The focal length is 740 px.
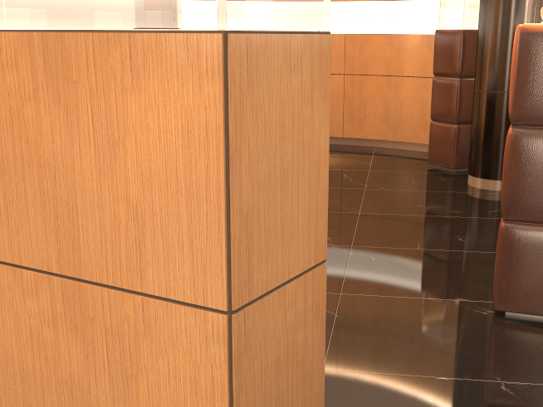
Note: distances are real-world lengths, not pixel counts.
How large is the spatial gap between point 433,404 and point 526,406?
372mm

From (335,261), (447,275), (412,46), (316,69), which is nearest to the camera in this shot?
(316,69)

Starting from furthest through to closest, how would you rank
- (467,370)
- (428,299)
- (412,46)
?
(412,46)
(428,299)
(467,370)

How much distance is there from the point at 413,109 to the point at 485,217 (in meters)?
3.59

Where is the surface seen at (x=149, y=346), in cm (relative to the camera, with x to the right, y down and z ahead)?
(-25, 30, 151)

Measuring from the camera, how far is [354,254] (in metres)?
4.98

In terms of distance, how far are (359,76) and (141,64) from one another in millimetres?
8484

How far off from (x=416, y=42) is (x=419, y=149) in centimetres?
133

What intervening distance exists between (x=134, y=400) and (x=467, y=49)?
6.82m

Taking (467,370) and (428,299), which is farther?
(428,299)

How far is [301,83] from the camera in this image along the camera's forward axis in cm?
151

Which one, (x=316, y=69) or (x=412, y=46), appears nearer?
(x=316, y=69)

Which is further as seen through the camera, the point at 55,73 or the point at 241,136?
the point at 55,73

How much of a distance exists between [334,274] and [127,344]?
10.1 ft

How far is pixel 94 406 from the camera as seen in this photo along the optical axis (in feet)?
5.36

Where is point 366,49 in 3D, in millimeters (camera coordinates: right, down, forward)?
(1224, -1982, 9516)

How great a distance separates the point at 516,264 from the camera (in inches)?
147

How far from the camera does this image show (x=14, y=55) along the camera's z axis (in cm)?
154

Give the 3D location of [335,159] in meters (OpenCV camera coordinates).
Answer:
(0.77, -0.52, 8.77)

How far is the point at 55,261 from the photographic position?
161cm

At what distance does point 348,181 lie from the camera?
7479 millimetres

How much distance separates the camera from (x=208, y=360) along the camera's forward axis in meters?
1.43

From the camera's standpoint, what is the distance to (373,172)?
7933 millimetres
